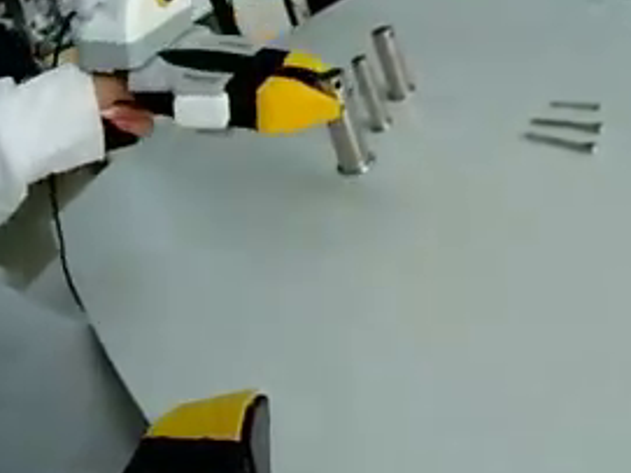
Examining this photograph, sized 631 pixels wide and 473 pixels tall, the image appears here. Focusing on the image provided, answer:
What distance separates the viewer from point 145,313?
35.1 centimetres

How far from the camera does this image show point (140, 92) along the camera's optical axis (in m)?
0.281

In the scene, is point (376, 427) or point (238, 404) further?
point (376, 427)

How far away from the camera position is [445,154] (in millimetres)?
333

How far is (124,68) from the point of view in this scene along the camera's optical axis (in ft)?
0.897

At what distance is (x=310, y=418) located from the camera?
23.0cm

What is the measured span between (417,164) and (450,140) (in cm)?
3.2

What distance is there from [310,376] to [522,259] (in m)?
0.126

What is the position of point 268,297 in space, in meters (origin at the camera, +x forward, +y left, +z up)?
(0.305, 0.030, -0.037)

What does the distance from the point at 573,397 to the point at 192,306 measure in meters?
0.244

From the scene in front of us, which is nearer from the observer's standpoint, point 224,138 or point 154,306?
point 154,306

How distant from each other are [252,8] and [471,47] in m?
1.847

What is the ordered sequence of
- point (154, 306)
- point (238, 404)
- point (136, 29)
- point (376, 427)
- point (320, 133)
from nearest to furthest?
point (238, 404) < point (376, 427) < point (136, 29) < point (154, 306) < point (320, 133)

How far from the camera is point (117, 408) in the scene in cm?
31.4

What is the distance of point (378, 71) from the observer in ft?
1.592

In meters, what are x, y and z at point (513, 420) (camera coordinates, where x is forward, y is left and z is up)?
(0.183, -0.076, -0.078)

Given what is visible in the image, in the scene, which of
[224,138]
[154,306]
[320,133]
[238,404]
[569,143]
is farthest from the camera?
[224,138]

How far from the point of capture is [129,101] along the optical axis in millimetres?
307

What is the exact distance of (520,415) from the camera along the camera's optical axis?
183 mm

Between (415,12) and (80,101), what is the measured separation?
46.2 centimetres

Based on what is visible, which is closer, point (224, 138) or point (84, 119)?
point (84, 119)

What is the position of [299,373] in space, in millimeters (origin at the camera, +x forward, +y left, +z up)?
(252, 12, -70)

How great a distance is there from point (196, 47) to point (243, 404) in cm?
26.4
